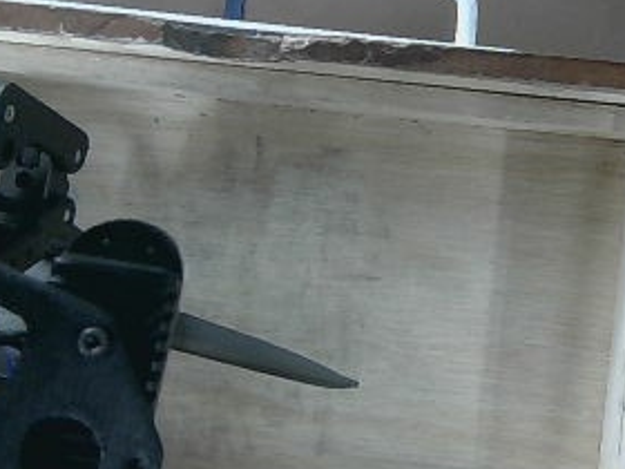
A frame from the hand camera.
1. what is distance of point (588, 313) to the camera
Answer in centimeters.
40.1
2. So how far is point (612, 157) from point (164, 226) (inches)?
7.1
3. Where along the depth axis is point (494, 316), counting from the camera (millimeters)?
407
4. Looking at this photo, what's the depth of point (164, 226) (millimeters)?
428
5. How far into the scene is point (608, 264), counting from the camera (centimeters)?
39.9
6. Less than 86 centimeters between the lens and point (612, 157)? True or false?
true
